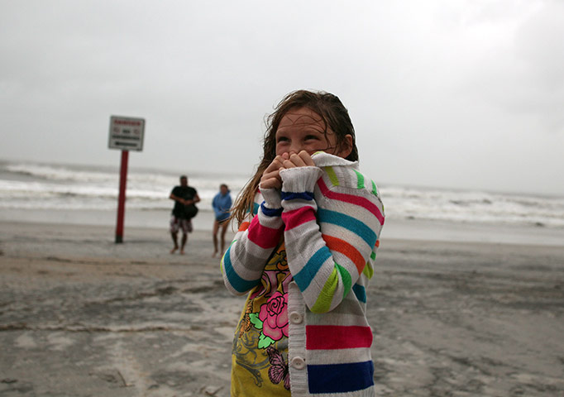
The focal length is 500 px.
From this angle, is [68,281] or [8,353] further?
[68,281]

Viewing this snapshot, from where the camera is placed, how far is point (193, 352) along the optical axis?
4008mm

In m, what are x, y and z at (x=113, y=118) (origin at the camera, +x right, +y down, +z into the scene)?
(-3.88, -1.84, 11.42)

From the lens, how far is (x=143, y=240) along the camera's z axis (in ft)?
39.8

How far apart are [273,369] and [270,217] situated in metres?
0.47

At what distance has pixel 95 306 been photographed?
5293mm

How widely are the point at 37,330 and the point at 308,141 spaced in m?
3.74

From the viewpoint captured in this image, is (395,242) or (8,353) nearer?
(8,353)

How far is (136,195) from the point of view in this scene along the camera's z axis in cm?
2961

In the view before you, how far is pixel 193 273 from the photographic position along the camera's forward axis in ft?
25.2

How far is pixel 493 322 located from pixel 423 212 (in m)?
26.5

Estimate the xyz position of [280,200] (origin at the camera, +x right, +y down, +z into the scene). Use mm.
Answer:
(-4, 6, 1529)

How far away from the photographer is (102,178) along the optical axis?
40.1m

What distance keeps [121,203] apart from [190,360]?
8.21 metres

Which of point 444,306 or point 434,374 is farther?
point 444,306

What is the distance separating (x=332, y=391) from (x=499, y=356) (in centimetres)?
332

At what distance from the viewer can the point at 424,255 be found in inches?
456

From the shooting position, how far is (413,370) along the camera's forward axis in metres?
3.82

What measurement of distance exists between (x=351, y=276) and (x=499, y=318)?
4746 millimetres

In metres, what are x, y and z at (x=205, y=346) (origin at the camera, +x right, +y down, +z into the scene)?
(-0.65, 1.25, 4.18)

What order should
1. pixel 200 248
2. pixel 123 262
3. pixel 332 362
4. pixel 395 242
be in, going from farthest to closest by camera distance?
pixel 395 242 > pixel 200 248 > pixel 123 262 > pixel 332 362

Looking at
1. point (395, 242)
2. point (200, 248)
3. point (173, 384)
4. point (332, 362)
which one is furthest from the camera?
point (395, 242)

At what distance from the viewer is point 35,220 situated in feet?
52.0
